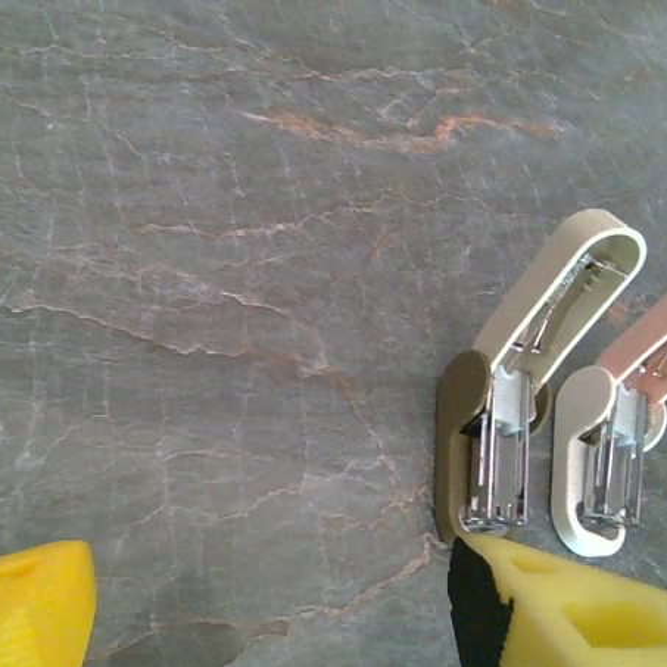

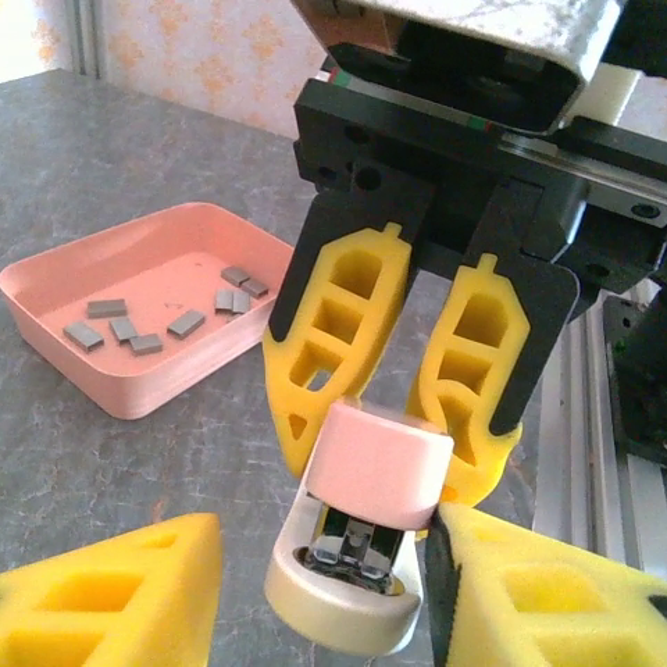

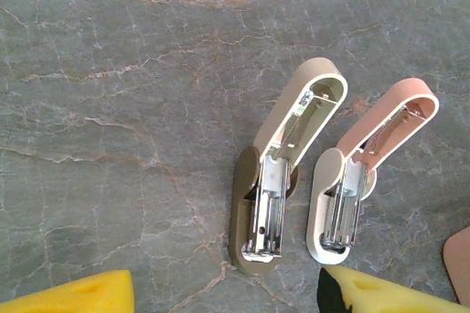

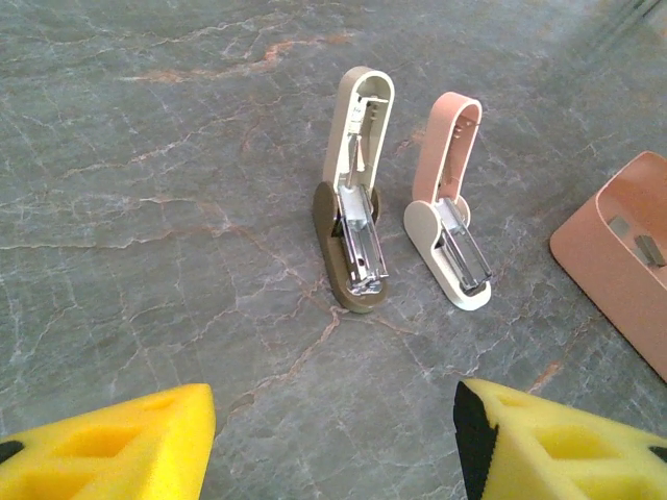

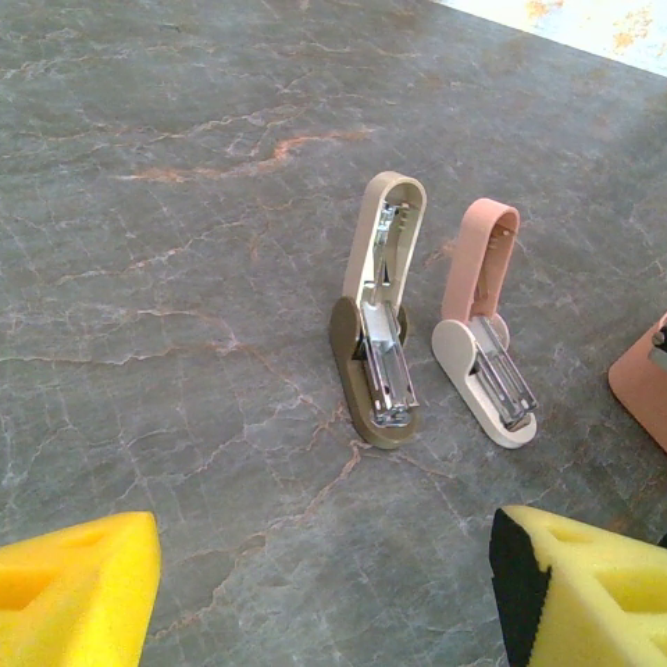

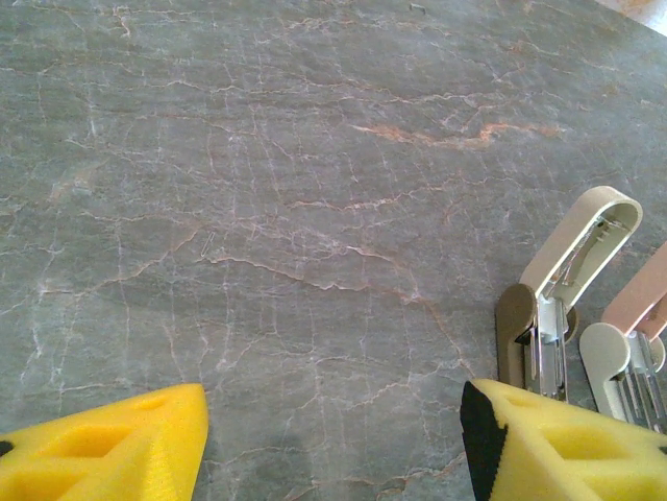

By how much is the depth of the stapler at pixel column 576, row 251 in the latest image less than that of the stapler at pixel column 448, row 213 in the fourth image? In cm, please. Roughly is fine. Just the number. 4
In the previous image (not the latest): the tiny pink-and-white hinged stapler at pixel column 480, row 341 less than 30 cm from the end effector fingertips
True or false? True
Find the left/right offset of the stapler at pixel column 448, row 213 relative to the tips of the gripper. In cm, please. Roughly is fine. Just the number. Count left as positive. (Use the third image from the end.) -6
